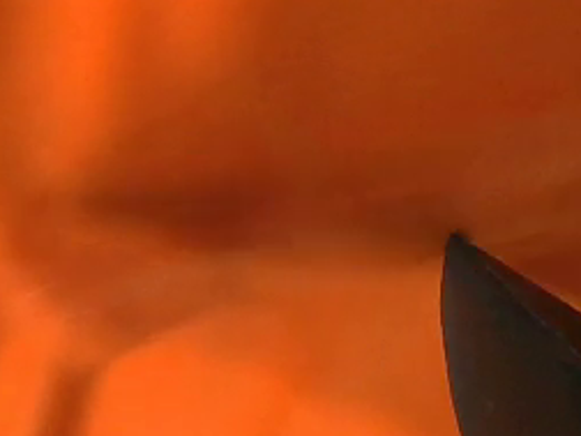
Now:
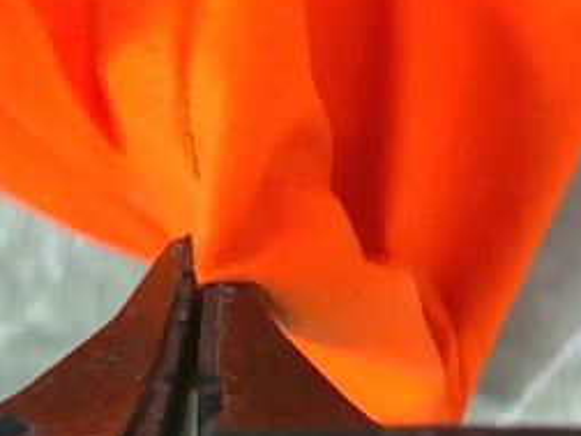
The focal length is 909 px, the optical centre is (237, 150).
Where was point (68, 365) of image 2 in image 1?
on the gripper
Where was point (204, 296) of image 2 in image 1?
on the gripper
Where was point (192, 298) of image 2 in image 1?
on the gripper
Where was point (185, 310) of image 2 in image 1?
on the gripper
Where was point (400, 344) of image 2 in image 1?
out of view
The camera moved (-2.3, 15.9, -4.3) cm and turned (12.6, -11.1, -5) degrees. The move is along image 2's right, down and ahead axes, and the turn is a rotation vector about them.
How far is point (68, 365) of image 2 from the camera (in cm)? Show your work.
Match in image 1: it moves with the camera, so can't triangulate
Depth by eye ≈ 9.2 cm
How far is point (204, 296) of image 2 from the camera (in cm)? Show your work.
Match in image 1: it moves with the camera, so can't triangulate
Depth by eye ≈ 11.5 cm
